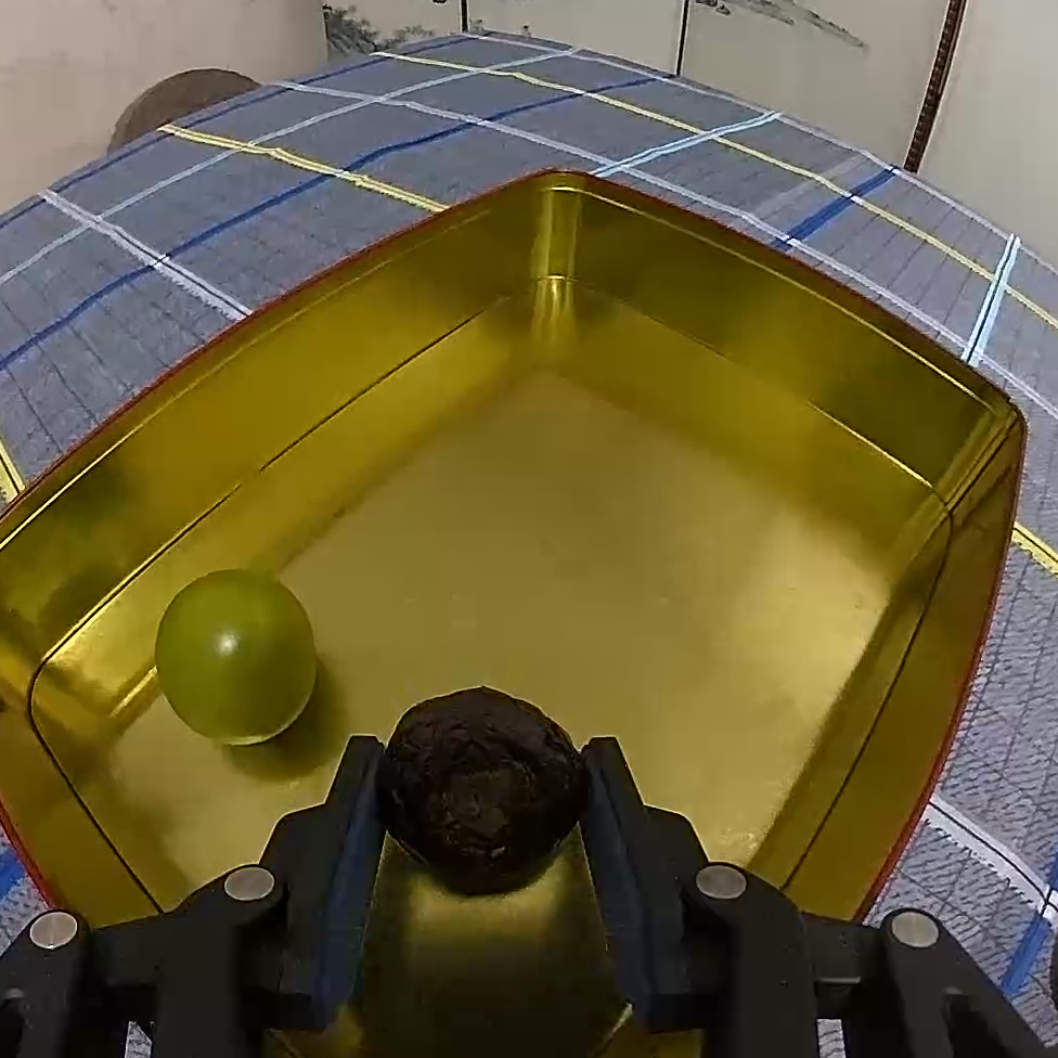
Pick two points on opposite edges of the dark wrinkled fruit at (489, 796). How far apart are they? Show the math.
True size ≈ 3.4 cm
Opposite edges: (398, 722), (556, 850)
Size in pixels = √((556 - 398)² + (850 - 722)²) = 203 px
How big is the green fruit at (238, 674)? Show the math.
True size ≈ 3.6 cm
Opposite edges: (219, 571), (252, 744)
Size in pixels = √((252 - 219)² + (744 - 571)²) = 176 px
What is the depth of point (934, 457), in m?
0.173
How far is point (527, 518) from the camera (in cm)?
17.7
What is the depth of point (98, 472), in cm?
13.8
